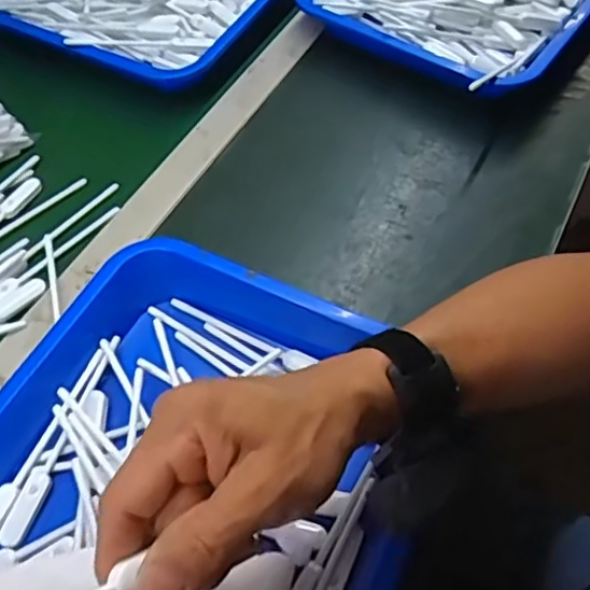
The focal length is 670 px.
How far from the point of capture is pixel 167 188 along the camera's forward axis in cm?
59.5

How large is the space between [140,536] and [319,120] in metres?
0.433

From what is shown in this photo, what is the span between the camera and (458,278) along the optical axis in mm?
529

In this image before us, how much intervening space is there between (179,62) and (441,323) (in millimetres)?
418

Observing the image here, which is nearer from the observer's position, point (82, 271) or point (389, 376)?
point (389, 376)

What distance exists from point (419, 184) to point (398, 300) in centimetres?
11.8

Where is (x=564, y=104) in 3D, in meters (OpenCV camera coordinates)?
(0.256, -0.181, 0.618)

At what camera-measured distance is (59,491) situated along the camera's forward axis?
1.468 feet

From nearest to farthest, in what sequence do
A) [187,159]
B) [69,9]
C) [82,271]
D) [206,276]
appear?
[206,276], [82,271], [187,159], [69,9]

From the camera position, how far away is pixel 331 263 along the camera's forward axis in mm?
535

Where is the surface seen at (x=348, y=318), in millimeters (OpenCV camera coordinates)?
(37, 14, 459)

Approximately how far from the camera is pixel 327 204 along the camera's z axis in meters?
0.567

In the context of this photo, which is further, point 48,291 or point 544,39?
point 544,39

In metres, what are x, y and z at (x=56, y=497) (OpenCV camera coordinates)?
(-0.151, 0.127, 0.445)

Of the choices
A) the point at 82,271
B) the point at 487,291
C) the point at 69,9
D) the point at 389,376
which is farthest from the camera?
the point at 69,9

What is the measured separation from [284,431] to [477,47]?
47.5cm

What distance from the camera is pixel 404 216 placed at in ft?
1.825

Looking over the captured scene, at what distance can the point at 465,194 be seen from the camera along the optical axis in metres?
0.570

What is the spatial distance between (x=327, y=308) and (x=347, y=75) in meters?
0.304

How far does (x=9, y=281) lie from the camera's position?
1.755 feet

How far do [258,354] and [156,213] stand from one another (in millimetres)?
172

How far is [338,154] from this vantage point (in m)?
0.600
